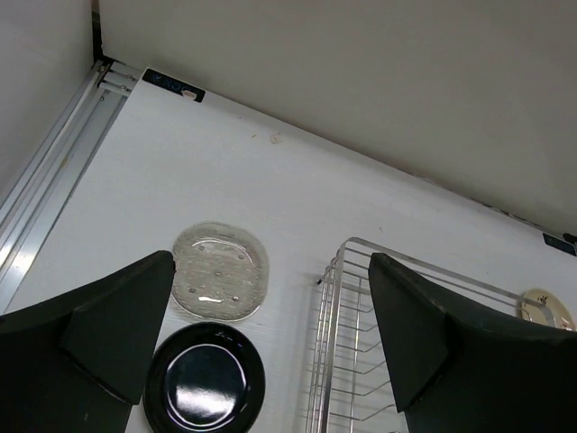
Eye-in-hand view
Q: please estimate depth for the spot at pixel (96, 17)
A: About 58.3 cm.
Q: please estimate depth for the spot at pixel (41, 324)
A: About 7.3 cm.
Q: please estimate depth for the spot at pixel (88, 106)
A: About 59.4 cm.
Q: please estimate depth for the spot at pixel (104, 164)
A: About 53.5 cm.
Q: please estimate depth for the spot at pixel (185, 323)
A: About 47.5 cm.
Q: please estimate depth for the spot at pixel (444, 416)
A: About 8.0 cm.
